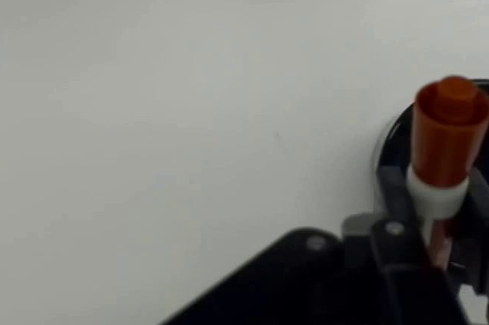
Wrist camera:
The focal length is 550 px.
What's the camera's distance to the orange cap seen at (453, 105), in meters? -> 0.127 m.
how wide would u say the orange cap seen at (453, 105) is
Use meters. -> 0.017 m.
